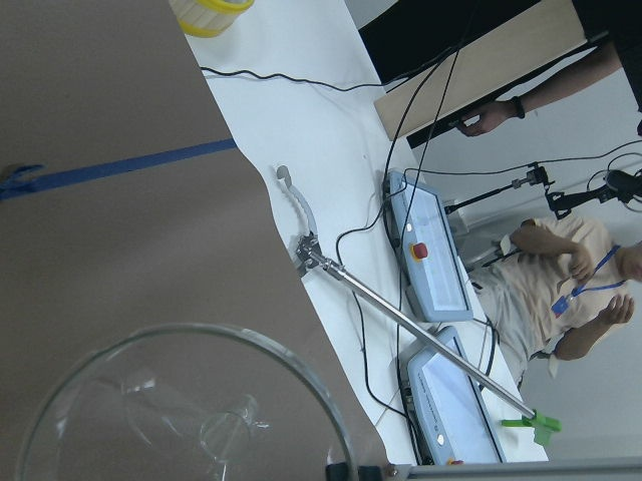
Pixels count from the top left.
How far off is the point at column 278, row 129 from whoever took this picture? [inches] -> 27.4
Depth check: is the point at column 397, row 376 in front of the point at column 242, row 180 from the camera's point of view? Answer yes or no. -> No
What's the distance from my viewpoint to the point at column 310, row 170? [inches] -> 28.6
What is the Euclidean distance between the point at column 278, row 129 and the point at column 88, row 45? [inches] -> 14.0
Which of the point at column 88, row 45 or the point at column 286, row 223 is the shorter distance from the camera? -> point at column 88, row 45
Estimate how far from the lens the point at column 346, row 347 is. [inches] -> 25.9
